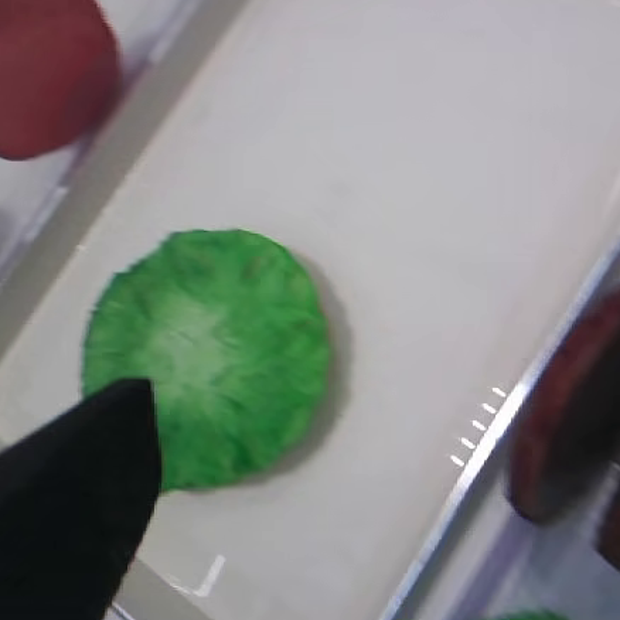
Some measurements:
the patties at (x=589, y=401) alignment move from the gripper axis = Right 58 mm and down 43 mm
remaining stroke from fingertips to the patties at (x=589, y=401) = 76 mm
